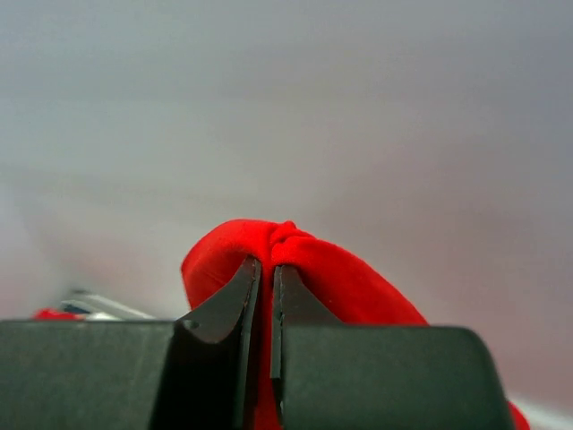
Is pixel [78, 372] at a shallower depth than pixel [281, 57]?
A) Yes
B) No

A) Yes

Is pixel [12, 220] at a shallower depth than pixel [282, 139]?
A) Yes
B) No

B) No

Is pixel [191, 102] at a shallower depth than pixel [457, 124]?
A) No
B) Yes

A) No

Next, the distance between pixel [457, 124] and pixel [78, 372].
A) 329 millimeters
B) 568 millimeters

A) 329 millimeters

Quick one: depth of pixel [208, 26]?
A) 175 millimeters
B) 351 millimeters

B) 351 millimeters

